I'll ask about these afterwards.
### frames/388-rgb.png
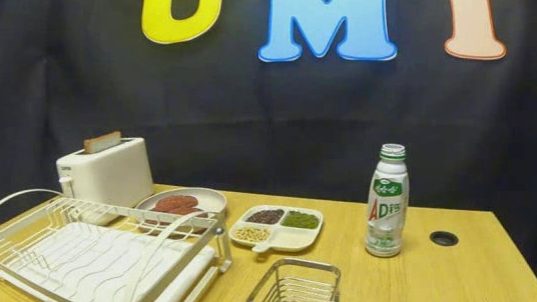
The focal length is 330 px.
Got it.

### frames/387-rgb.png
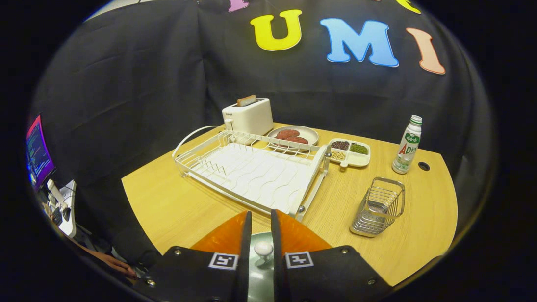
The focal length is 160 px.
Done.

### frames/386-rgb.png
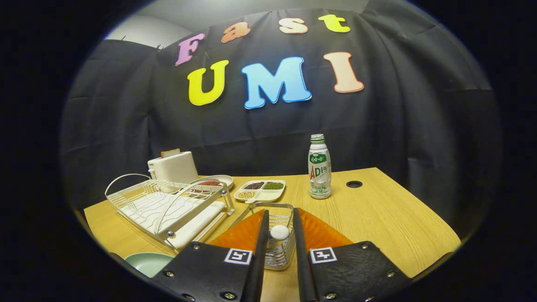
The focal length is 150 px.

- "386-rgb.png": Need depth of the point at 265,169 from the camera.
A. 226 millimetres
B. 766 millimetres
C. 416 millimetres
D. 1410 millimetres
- B
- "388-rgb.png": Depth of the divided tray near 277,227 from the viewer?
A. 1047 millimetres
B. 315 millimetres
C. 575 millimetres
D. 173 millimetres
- C
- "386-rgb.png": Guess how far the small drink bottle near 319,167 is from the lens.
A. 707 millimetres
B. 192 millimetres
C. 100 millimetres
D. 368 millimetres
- D
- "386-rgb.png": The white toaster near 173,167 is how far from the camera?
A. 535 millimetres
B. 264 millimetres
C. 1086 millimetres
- A
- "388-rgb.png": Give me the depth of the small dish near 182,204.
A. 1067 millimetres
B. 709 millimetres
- B
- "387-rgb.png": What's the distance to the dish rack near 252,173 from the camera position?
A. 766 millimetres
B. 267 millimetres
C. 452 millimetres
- C
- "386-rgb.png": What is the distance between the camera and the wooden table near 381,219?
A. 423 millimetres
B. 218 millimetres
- B
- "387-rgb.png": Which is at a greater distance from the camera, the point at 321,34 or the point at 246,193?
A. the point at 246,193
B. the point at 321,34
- B
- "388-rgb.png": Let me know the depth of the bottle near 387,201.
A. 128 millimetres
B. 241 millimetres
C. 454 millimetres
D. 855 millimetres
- C
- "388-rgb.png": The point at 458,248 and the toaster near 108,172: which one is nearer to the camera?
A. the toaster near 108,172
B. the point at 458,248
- B
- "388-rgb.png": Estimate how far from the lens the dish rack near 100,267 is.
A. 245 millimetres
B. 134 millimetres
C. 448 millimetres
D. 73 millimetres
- C
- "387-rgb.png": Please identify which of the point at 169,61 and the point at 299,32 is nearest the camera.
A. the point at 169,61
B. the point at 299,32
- B
